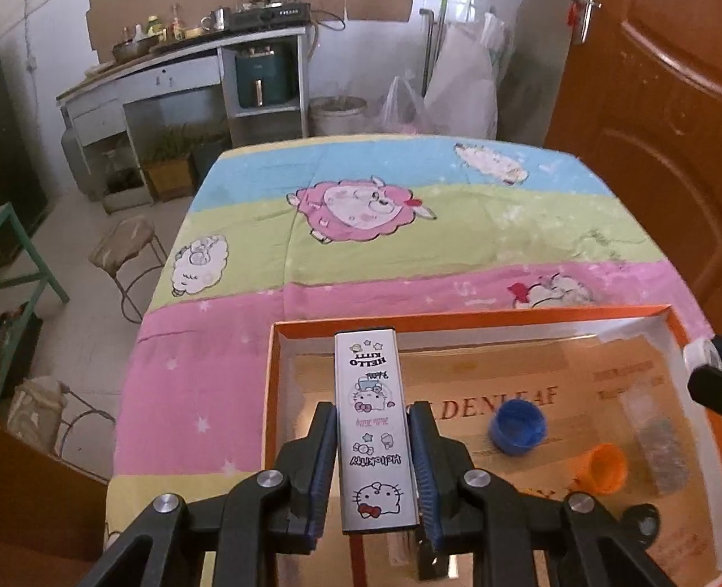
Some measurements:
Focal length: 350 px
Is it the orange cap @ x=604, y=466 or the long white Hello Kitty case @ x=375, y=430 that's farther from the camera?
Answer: The orange cap
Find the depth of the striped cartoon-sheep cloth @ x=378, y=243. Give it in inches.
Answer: 11.2 in
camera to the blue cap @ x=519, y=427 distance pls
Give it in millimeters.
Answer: 164 mm
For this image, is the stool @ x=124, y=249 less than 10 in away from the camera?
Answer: No
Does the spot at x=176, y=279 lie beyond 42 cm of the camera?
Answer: No
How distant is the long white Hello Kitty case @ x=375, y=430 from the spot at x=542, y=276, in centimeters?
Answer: 21.8 cm
